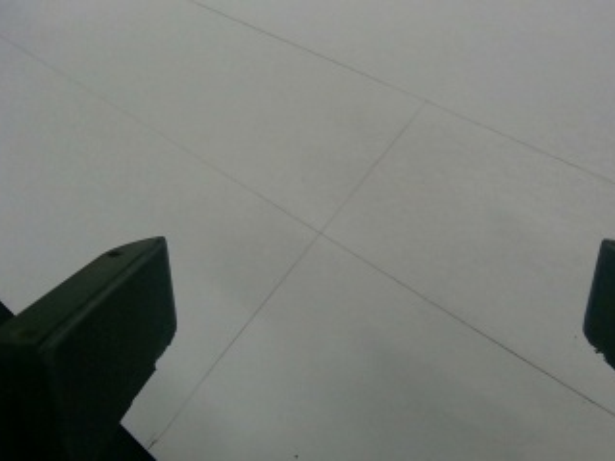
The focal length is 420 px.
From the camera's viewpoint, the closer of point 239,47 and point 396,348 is point 396,348.
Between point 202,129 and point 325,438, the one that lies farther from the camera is point 202,129.
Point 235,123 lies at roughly 0.233 meters from the camera.
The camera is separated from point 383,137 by 0.212 meters.
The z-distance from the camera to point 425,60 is 0.230 meters.
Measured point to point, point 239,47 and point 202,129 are 0.065 meters apart.
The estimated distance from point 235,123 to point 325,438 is 0.164 meters.
